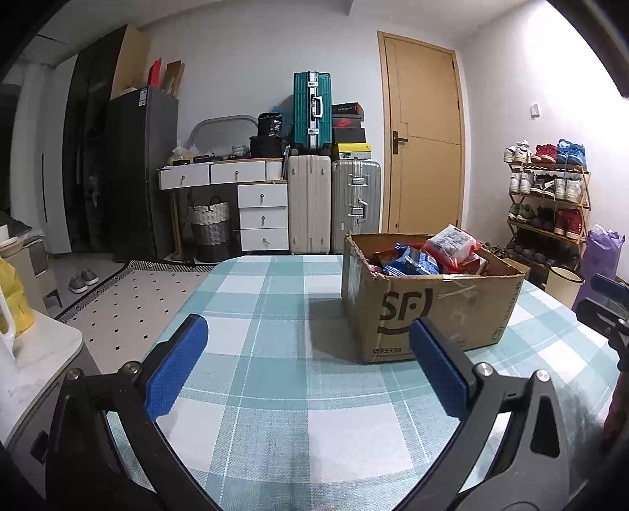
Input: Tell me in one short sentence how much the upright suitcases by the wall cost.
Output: The photo doesn't show what the suitcases cost, so I can't tell.
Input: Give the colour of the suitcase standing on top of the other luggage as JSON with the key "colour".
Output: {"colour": "teal"}
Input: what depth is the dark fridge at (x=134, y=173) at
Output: about 147.2 cm
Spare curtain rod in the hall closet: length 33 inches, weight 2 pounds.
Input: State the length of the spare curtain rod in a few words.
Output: 33 inches
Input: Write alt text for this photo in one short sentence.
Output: An open cardboard box of packets sits on a checked tablecloth in a room with suitcases, a door and a shoe rack.
